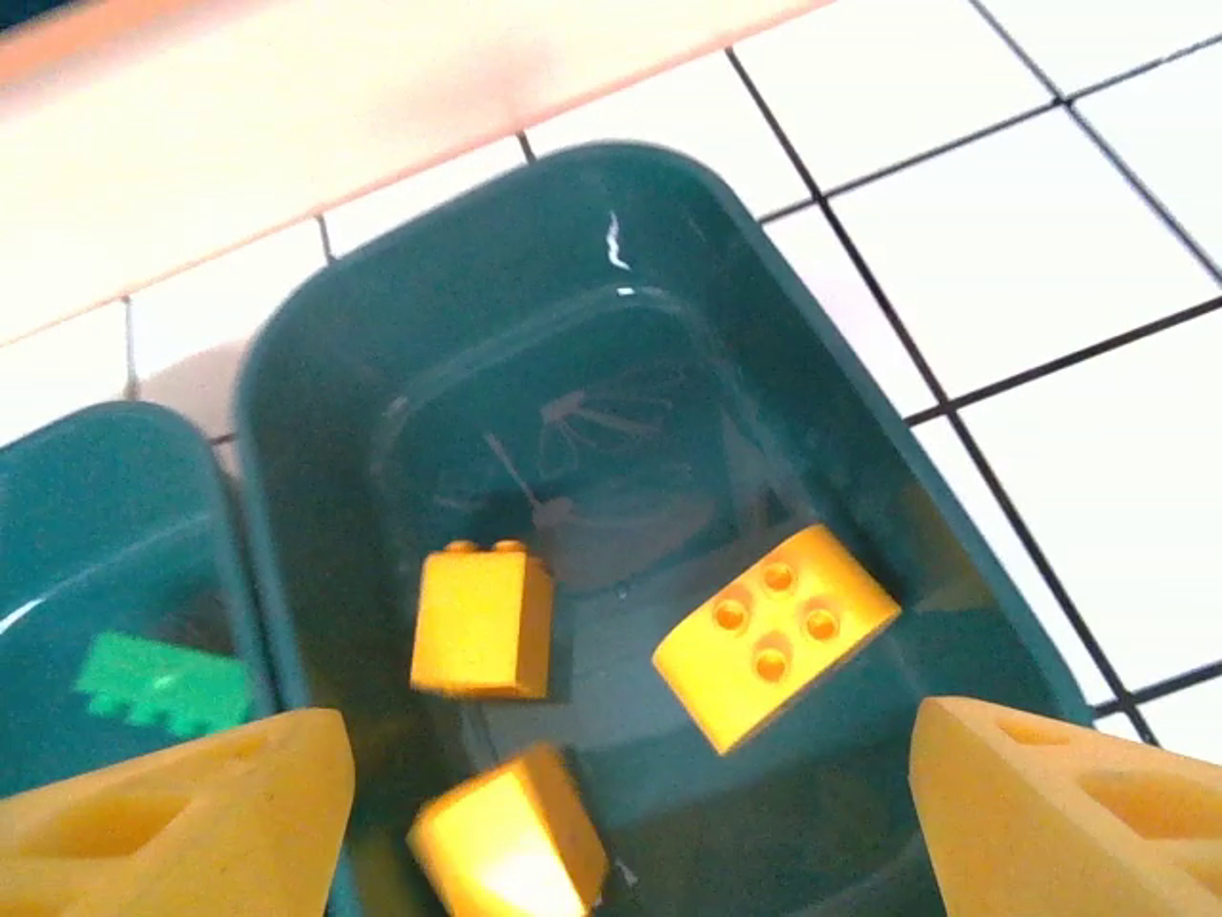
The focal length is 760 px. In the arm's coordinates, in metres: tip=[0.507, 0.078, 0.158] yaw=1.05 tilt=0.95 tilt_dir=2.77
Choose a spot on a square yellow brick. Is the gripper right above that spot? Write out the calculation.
Square yellow brick: pixel (506, 845)
Going straight down, the gripper lands at: (727, 801)
Gap right in the picture ≈ -0.053 m
Gap up in the picture ≈ -0.011 m
Picture right, in the arm's axes = (cos(yaw), sin(yaw)) = (cos(1.05), sin(1.05)) = (0.498, 0.867)
Picture up, in the arm's axes = (-sin(yaw), cos(yaw)) = (-0.867, 0.498)
Move = gap right × picture right + gap up × picture up = -0.053 × (0.498, 0.867) + (-0.011) × (-0.867, 0.498) = (-0.017, -0.051) m
New position = tip + move = (0.507, 0.078) + (-0.017, -0.051) = (0.490, 0.027) m
Length of the move = √((-0.017)² + (-0.051)²) = 0.054 m
Lined up (within 0.02 m)? 0.054 ≥ 0.02, so no
